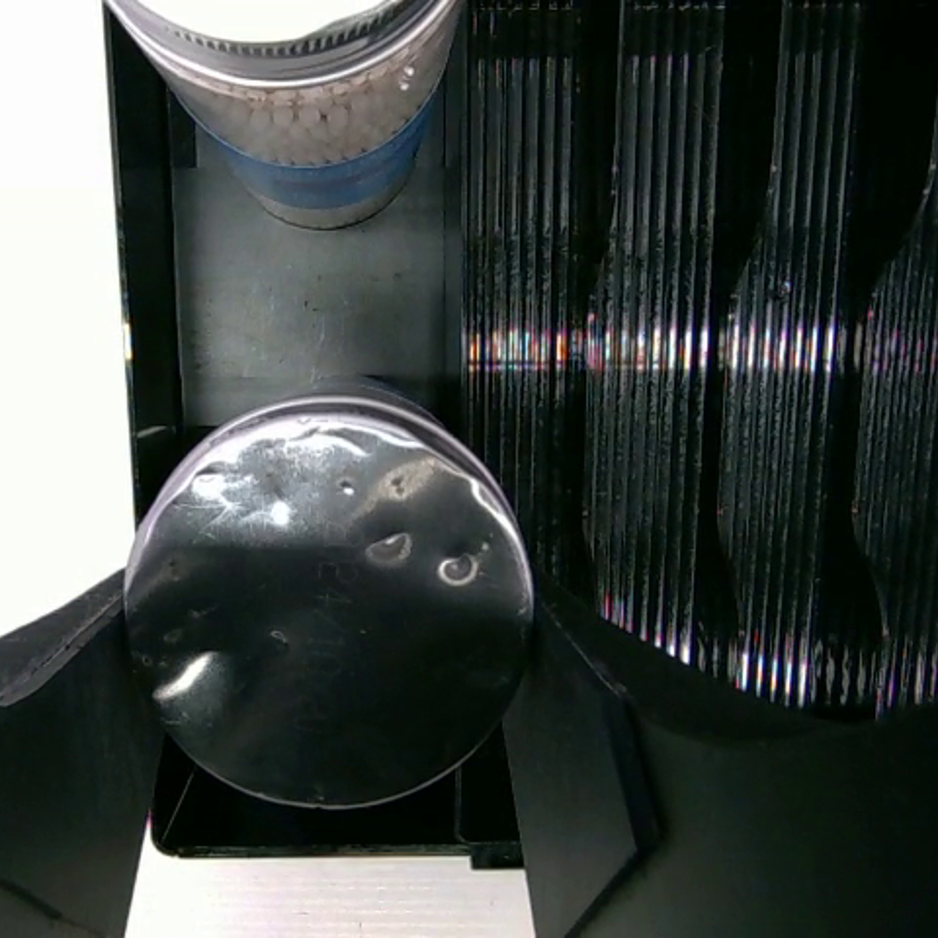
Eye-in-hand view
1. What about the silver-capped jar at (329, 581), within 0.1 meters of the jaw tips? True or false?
True.
